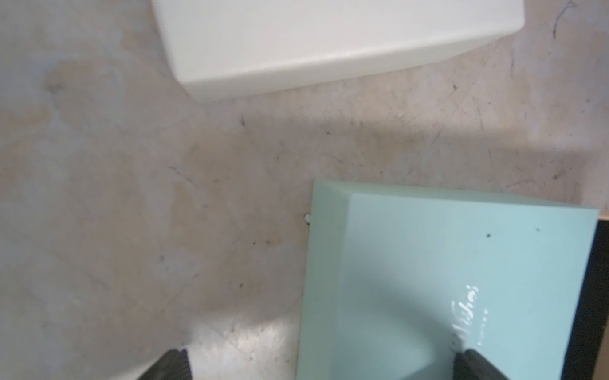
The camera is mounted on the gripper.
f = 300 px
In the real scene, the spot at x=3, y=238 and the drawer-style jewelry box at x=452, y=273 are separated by 12.7 cm, point to point.
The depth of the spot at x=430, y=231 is 7.9 cm.
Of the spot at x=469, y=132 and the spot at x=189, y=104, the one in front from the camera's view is the spot at x=189, y=104.
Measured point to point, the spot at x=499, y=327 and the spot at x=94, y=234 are 12.6 cm apart.
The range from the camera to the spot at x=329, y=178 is 10.7 cm.
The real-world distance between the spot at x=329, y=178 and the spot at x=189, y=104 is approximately 5.1 cm.
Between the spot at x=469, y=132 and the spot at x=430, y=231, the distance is 6.1 cm.
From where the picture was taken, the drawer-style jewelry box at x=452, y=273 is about 8.2 cm away.
